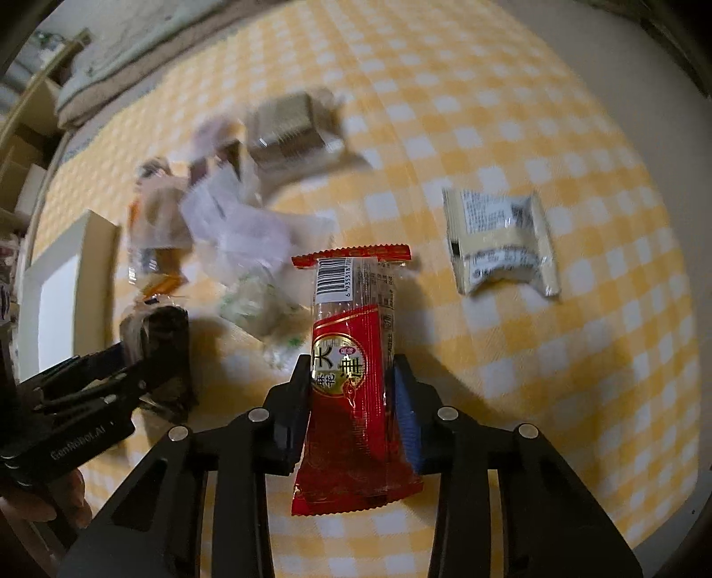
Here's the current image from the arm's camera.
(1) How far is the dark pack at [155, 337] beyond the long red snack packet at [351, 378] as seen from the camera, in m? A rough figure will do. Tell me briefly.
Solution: The gap is 0.04 m.
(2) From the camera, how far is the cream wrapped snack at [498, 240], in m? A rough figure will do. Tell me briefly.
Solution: Its depth is about 0.13 m.
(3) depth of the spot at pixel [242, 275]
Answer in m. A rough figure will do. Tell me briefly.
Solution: It's roughly 0.17 m from the lens.
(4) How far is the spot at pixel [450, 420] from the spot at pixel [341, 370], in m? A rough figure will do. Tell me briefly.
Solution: The distance is about 0.04 m.
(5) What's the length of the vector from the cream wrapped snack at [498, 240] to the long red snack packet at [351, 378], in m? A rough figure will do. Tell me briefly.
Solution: Straight line: 0.10 m.
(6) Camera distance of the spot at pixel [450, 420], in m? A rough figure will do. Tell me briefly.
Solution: The depth is 0.07 m.
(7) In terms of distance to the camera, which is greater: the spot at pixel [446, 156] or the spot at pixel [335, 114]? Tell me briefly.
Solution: The spot at pixel [335, 114] is further.
